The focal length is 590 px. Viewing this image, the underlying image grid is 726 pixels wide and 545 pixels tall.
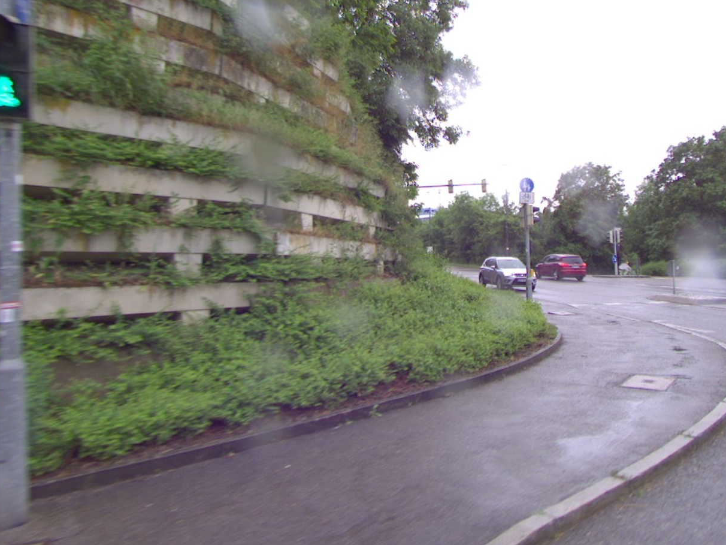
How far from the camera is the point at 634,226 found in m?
60.0

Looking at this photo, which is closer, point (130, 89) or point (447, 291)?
point (130, 89)

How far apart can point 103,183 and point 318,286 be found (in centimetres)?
280

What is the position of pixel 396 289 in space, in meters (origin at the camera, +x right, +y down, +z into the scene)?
(0.51, 0.25, 8.90)

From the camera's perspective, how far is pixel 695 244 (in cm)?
5175

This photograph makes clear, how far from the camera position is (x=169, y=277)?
6154 millimetres

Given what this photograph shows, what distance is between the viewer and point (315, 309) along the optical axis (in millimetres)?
6941

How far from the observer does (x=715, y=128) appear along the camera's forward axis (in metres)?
50.7

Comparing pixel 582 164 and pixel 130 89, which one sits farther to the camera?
pixel 582 164

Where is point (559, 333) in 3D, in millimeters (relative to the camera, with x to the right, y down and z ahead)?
(3433, 1022, 10221)

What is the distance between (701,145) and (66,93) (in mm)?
57210

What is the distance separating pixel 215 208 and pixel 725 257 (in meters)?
50.2

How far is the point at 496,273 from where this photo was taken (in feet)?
90.8

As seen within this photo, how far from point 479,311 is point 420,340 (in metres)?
2.41

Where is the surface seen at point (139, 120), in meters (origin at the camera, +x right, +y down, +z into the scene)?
(-2.35, -1.54, 6.41)

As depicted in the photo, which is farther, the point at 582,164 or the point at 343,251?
the point at 582,164

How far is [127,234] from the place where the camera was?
6028mm

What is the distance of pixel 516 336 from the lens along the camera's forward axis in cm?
838

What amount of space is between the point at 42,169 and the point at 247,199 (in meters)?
2.10

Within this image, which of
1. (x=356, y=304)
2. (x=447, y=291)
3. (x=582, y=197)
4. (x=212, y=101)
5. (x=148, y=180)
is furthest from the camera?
(x=582, y=197)

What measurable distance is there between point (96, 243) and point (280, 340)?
198 centimetres

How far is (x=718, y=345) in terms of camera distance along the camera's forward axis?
8842 millimetres

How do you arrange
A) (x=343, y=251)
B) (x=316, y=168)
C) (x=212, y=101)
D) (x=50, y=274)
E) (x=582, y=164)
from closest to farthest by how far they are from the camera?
(x=50, y=274) → (x=212, y=101) → (x=316, y=168) → (x=343, y=251) → (x=582, y=164)
